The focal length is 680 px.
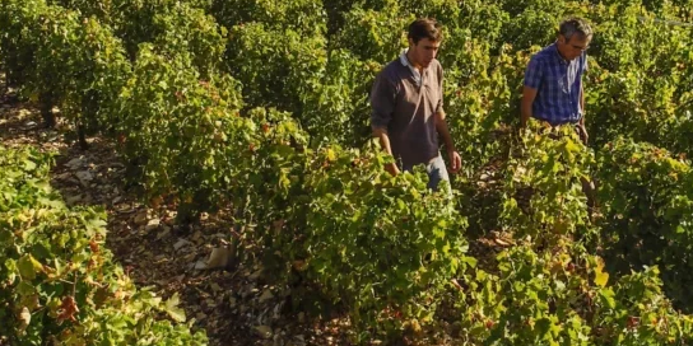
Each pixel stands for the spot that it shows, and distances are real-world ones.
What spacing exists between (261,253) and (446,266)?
2425 mm

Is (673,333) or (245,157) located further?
(245,157)

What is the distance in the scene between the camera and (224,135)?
6503 millimetres

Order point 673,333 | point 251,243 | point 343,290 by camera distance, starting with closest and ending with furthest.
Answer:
point 673,333 < point 343,290 < point 251,243

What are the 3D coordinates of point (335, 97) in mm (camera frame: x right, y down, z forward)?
(-123, -892, 7975)

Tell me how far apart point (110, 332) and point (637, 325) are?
10.1 ft

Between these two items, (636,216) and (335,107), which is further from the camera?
(335,107)

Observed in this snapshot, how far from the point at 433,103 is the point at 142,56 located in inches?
148

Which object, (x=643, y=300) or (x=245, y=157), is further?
(x=245, y=157)

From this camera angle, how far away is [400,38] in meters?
10.2

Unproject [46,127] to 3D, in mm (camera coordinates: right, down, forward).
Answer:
(-4613, -701, 10775)

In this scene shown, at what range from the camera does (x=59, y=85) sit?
9.62 metres

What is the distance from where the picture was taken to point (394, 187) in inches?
198

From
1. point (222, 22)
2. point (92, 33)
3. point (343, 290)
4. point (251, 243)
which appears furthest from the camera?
point (222, 22)

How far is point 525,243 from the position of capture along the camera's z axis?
660 cm

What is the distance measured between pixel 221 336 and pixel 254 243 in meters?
1.00

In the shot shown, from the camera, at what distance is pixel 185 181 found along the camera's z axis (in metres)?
7.29

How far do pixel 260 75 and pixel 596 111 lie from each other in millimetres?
4460

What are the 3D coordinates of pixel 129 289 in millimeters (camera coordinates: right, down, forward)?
(-1419, 764, 4561)

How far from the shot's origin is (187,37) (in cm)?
1071

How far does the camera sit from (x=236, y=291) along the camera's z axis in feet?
22.3

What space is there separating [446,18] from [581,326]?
9.09 m

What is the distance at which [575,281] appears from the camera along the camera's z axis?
436 centimetres
